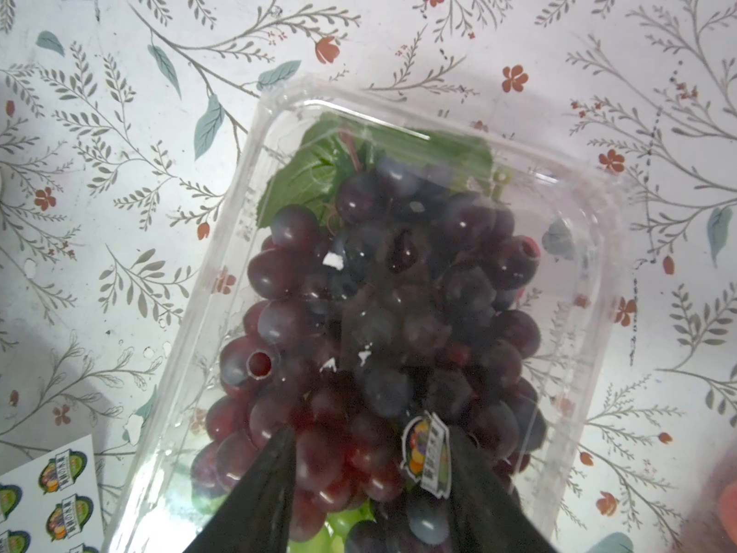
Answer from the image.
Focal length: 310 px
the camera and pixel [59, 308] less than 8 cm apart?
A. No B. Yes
A
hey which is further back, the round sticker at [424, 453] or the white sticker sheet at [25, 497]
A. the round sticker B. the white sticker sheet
B
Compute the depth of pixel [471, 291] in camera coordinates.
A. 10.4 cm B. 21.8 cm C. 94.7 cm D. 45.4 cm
A
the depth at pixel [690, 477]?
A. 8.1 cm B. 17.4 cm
B
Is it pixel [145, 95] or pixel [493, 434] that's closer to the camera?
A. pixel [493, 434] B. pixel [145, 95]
A
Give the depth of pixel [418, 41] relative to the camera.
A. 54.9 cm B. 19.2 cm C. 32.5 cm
B
